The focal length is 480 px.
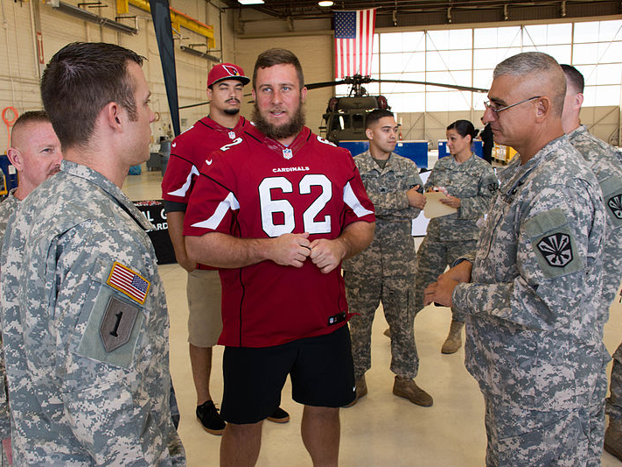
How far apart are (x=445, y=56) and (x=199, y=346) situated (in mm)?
22112

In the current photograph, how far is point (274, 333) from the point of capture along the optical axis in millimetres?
1846

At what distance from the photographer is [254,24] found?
23.2 metres

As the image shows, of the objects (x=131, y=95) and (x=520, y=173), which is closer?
(x=131, y=95)

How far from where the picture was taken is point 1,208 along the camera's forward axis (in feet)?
5.51

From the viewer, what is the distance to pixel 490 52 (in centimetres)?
2175

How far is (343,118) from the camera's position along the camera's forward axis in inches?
483

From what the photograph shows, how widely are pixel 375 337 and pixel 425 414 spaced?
4.21 feet

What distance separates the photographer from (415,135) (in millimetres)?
23542

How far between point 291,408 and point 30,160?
222 centimetres

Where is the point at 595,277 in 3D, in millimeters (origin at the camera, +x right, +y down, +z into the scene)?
(931, 143, 1599)

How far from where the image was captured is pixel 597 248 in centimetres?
151

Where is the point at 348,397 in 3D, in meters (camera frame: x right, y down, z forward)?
(0.15, 0.68, 1.98)

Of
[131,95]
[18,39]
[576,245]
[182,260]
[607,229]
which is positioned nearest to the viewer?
[131,95]

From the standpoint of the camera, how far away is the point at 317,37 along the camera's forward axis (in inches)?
891

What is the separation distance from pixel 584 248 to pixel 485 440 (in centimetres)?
174

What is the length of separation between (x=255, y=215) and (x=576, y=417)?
1.30 meters

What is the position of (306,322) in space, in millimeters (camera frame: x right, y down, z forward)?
(-18, 346, 1860)

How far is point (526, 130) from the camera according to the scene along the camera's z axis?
5.35ft

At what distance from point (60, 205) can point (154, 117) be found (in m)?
0.45

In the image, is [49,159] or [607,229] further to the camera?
[607,229]

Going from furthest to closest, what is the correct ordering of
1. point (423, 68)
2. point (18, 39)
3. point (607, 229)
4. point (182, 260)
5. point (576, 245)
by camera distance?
point (423, 68), point (18, 39), point (182, 260), point (607, 229), point (576, 245)

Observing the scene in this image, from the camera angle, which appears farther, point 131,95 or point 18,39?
point 18,39
